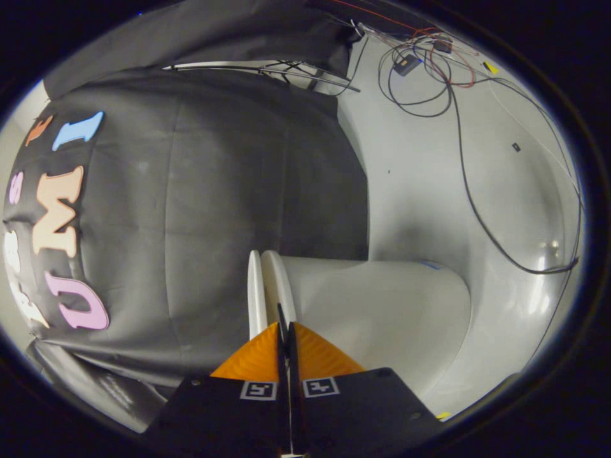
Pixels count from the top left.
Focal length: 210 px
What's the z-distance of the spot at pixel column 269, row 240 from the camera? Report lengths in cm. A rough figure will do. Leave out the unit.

51

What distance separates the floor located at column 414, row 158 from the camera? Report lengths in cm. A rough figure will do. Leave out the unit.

35

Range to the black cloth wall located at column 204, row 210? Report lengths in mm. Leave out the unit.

456

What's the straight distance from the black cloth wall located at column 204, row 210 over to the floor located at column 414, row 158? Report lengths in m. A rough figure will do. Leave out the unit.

0.49

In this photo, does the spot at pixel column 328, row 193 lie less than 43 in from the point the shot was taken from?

yes

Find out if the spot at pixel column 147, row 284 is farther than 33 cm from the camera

yes

